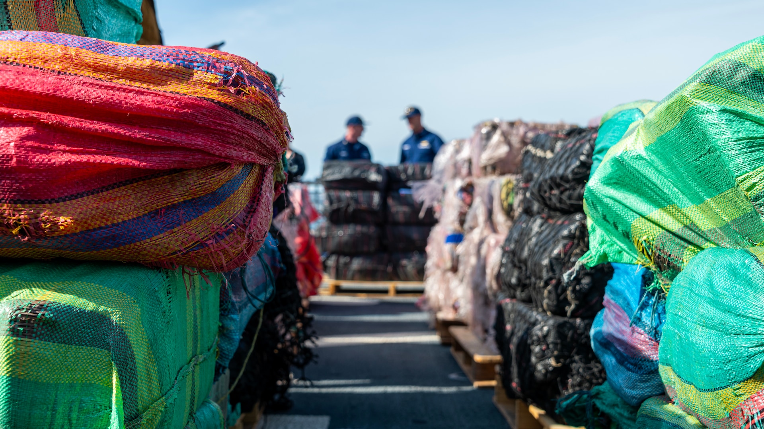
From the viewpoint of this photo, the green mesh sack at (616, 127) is 3.18 metres away.
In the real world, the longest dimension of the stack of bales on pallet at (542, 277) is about 1.22 metres.
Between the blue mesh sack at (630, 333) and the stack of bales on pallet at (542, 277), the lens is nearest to the blue mesh sack.
